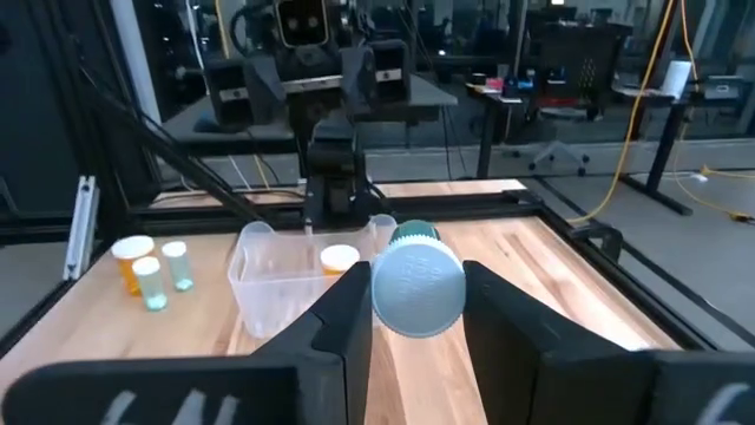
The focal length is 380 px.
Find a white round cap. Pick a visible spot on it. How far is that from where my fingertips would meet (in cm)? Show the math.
Where the fingertips would meet: pixel (423, 277), depth ≈ 10.9 cm
White round cap: pixel (418, 270), depth ≈ 9.6 cm
Ahead = object depth - fingertip depth = 9.6 - 10.9 = -1.3 cm
Right of the fingertips ≈ -0.3 cm
Down from the fingertips ≈ -0.4 cm
Distance = sqrt(ahead^2 + right^2 + down^2) = sqrt((-1.3)^2 + (-0.3)^2 + (-0.4)^2) = 1.4 cm
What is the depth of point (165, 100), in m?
3.132
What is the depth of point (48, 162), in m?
2.001
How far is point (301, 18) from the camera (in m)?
0.323
